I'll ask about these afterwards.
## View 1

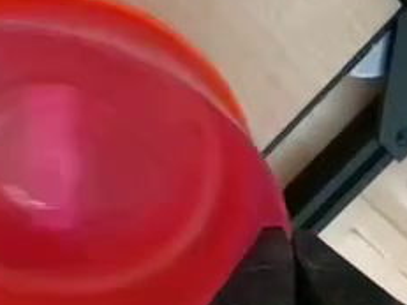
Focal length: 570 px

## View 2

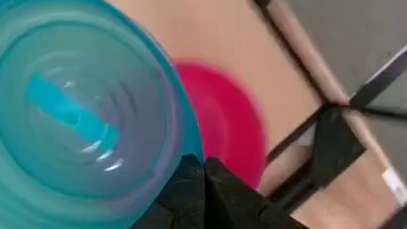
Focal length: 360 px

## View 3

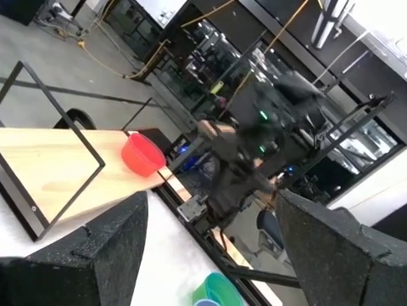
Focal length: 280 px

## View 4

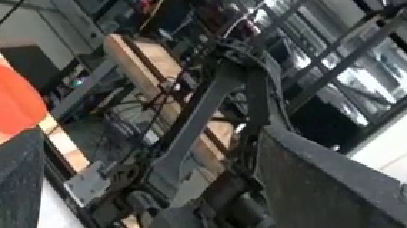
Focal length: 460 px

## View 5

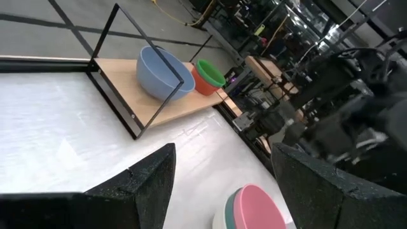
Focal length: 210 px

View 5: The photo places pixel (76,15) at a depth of 215.2 cm.
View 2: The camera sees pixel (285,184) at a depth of 35.6 cm.
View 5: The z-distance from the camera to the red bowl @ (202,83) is 66.4 cm.
